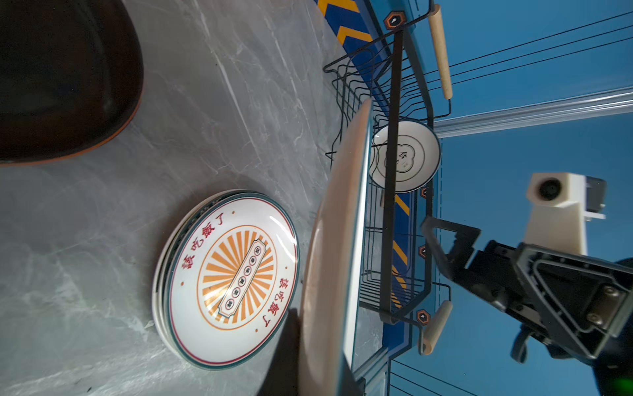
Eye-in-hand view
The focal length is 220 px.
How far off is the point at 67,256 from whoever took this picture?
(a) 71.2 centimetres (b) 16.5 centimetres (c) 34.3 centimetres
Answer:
(b) 16.5 centimetres
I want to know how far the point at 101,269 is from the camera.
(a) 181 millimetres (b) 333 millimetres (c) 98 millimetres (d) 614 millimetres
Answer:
(a) 181 millimetres
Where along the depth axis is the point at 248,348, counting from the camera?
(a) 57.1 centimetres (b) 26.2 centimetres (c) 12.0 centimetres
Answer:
(b) 26.2 centimetres
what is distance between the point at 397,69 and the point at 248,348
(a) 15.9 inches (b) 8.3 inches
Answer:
(a) 15.9 inches
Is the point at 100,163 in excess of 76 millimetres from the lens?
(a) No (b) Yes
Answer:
(b) Yes
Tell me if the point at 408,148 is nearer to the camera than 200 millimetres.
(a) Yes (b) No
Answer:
(b) No
